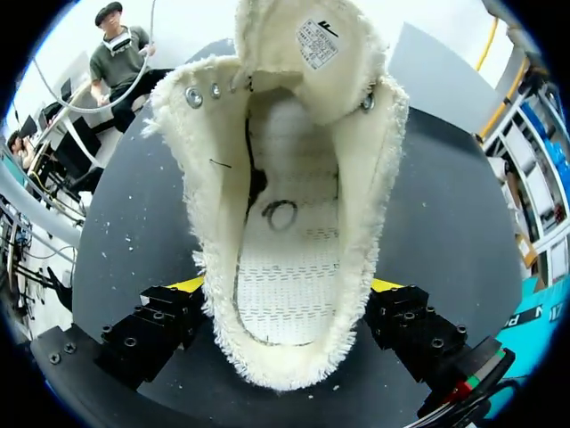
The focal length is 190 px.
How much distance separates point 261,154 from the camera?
0.151 m

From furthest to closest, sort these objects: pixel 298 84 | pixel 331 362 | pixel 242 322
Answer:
pixel 298 84
pixel 242 322
pixel 331 362

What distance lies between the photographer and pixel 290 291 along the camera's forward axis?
0.103 meters

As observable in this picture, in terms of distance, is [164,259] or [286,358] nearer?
[286,358]

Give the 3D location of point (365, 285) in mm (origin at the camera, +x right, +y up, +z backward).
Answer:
(32, -30, -67)

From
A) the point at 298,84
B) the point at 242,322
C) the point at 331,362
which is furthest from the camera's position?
the point at 298,84

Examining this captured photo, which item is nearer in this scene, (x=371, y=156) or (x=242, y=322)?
(x=371, y=156)

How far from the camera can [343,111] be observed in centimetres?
7.8

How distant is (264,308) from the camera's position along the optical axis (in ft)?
0.320

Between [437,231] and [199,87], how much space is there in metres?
0.212

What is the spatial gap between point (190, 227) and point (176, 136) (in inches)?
3.48

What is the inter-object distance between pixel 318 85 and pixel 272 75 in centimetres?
3.6

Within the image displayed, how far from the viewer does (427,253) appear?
0.415ft

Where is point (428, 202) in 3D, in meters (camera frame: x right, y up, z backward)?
(0.145, 0.008, -0.149)

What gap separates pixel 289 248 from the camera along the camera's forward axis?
0.378ft

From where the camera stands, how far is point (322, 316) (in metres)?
0.096

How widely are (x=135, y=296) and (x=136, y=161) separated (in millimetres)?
142

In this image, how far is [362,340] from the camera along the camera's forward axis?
98 mm

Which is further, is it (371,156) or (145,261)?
(145,261)

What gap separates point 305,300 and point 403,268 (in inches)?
3.28

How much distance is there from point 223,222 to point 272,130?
11.3cm

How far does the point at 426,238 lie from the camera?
0.132 meters

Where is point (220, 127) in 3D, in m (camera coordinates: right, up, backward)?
(-0.033, 0.043, -0.086)
